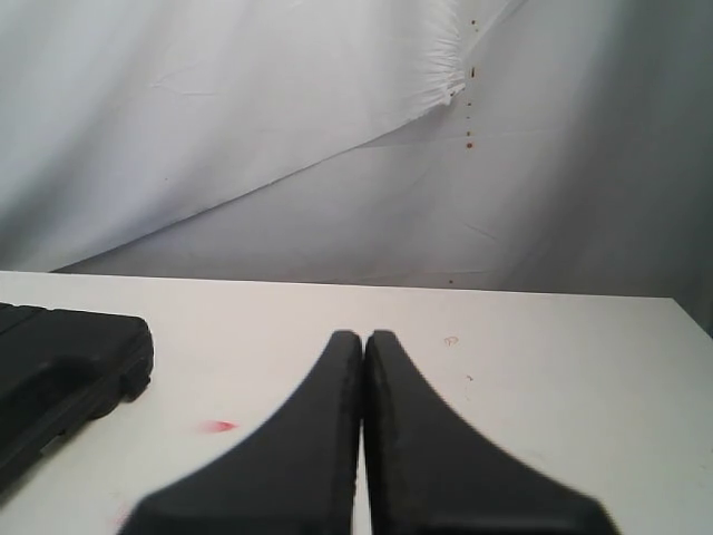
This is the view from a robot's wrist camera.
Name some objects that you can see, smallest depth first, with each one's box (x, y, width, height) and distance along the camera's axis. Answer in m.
1. black plastic case: [0, 303, 154, 190], 0.453 m
2. white plastic sheet: [70, 0, 643, 325], 0.913 m
3. white plastic sheet: [0, 0, 463, 270], 0.943 m

